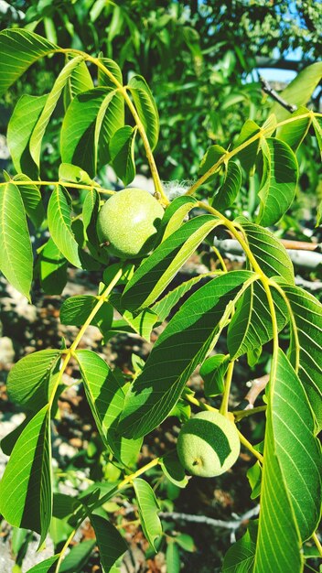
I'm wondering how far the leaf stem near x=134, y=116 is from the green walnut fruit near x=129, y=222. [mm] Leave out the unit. 87
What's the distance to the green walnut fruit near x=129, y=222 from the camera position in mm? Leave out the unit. 387
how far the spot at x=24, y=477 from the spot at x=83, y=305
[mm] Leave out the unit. 108
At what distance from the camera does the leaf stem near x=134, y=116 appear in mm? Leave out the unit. 432
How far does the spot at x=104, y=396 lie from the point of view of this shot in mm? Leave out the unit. 361
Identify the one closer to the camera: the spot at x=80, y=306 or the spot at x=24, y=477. spot at x=24, y=477
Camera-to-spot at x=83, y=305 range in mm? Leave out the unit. 399
